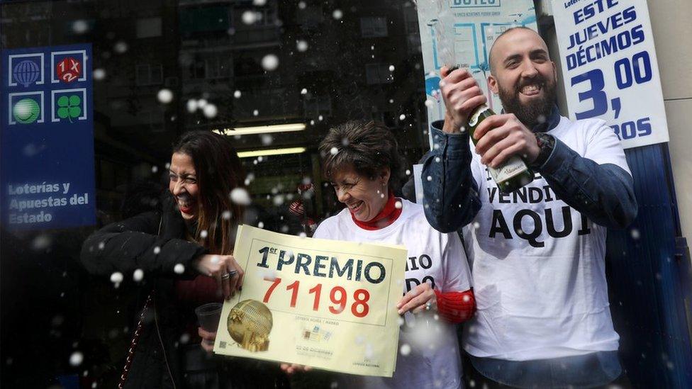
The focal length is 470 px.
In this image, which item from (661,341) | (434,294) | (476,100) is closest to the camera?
(476,100)

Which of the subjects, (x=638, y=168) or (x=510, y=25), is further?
(x=510, y=25)

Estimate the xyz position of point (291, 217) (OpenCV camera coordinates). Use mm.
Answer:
(-276, 115, 2385)

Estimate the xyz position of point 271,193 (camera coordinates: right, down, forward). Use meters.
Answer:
(-0.41, -0.01, 2.58)

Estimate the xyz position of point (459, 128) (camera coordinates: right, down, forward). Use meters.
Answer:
(0.36, -0.21, 1.47)

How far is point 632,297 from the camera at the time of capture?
2.21 metres

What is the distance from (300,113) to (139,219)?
120cm

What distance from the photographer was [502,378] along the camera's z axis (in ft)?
5.45

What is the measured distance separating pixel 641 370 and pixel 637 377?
4 centimetres

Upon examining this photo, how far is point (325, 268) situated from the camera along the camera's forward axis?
171cm

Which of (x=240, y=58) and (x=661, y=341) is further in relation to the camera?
(x=240, y=58)

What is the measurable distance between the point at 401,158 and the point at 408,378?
917 millimetres

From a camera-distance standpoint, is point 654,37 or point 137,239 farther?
point 654,37

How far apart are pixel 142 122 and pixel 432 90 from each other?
1.72 meters

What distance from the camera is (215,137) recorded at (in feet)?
6.45

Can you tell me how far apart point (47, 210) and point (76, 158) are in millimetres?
331

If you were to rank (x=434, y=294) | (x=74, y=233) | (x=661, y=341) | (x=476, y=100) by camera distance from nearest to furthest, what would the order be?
(x=476, y=100)
(x=434, y=294)
(x=661, y=341)
(x=74, y=233)

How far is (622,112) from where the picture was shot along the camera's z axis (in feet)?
7.34

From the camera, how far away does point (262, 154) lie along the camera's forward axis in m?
2.65

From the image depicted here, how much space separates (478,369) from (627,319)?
96 centimetres

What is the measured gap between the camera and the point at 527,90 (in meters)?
1.82

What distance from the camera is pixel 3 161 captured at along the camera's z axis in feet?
8.69

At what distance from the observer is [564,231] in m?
1.65
